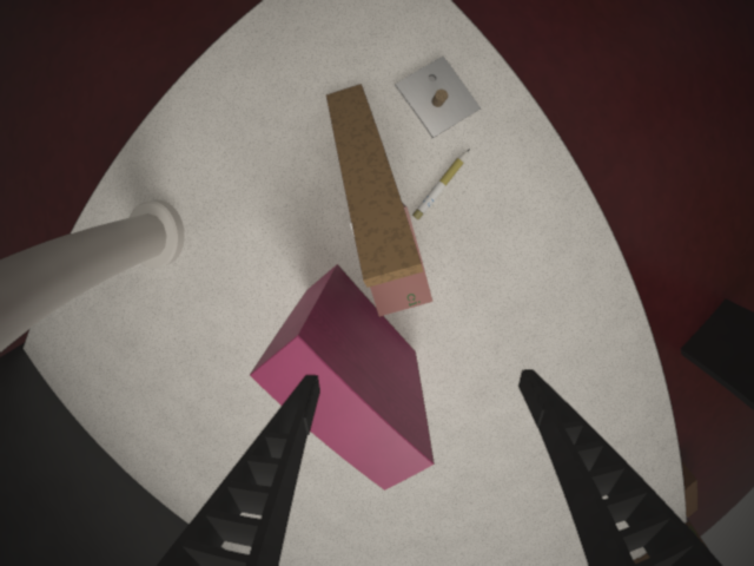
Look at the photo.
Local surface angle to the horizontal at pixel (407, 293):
0°
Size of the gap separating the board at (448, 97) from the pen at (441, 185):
31 mm
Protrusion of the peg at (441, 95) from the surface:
30 mm
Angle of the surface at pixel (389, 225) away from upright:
48°
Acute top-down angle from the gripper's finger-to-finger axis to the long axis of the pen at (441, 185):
52°
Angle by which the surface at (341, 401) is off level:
0°
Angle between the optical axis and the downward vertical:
17°
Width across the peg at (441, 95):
13 mm
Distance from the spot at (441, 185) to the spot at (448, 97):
101 mm
